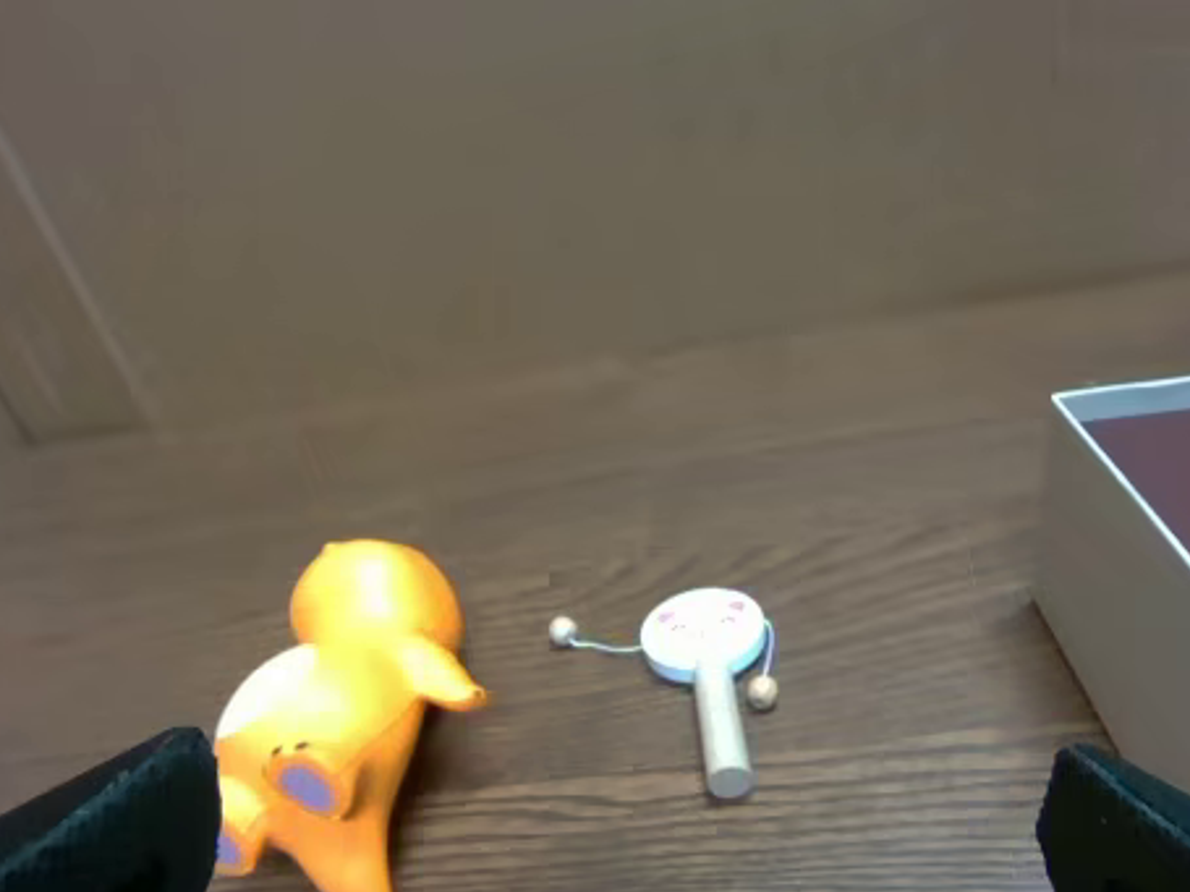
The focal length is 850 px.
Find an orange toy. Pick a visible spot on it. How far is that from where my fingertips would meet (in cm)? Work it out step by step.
Where the fingertips would meet: at (629, 773), depth ≈ 9.5 cm
Orange toy: at (315, 736), depth ≈ 24.2 cm
Ahead = object depth - fingertip depth = 24.2 - 9.5 = 14.7 cm
Right of the fingertips ≈ -9.2 cm
Down from the fingertips ≈ 4.2 cm
Total distance = sqrt(ahead^2 + right^2 + down^2) = sqrt(14.7^2 + (-9.2)^2 + 4.2^2) = 17.8 cm
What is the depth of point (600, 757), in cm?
30.7
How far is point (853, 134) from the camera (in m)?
0.53
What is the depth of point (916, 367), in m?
0.51
